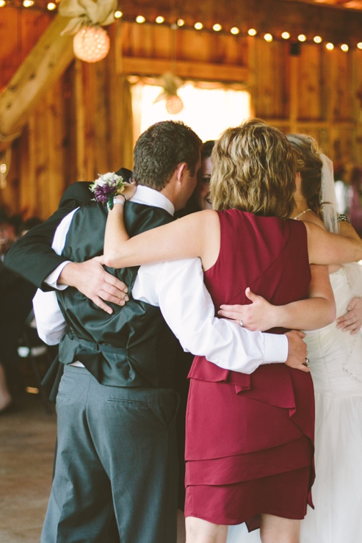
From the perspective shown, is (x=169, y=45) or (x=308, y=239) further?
(x=169, y=45)

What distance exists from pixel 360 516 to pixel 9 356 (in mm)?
4272

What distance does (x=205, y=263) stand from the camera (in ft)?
8.07

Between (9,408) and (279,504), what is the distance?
4.37m

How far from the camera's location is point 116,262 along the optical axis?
2470 millimetres

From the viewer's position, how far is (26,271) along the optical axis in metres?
2.67

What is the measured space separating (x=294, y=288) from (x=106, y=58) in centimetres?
863

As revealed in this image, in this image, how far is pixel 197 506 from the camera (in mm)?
2463

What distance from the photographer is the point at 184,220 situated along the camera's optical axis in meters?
2.45

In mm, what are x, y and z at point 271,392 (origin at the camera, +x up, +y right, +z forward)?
(-302, 227, 2452)

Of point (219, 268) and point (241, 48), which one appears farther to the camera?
point (241, 48)

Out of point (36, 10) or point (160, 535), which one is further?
point (36, 10)

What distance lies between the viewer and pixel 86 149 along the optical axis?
34.8ft

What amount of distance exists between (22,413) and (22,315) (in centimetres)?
65

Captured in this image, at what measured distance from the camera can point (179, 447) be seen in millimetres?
2836

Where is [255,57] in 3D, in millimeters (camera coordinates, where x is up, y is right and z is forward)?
(2685, 933, 12337)

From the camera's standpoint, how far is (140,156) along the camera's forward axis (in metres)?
2.60

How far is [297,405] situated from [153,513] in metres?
0.48

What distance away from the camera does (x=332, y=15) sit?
1232 cm

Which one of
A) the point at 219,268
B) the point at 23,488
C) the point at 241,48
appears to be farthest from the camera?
the point at 241,48

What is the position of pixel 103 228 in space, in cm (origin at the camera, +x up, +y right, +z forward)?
(11, -21, 262)

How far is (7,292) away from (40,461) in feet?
5.50

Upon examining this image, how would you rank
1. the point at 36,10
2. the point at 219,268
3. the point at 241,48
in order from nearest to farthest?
1. the point at 219,268
2. the point at 36,10
3. the point at 241,48
